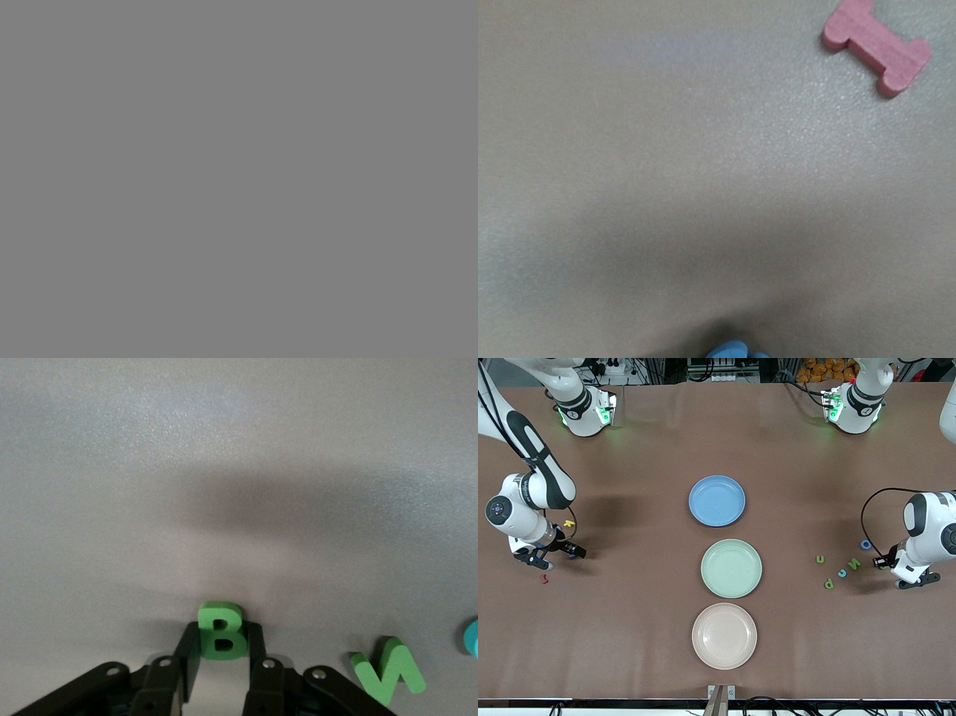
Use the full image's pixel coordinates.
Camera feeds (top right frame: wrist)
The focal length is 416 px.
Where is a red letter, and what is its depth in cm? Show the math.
Pixel: (877, 39)
Edge pixels: (834, 11), (915, 77)
Apparent size = √((915 − 834)² + (77 − 11)²) = 104 px
Actual size ≈ 3.3 cm
Distance = focal length × actual size ÷ apparent size = 416 × 3.3 ÷ 104 = 13.2 cm
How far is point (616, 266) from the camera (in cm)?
14.9
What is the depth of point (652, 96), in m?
0.140
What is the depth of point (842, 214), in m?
0.142
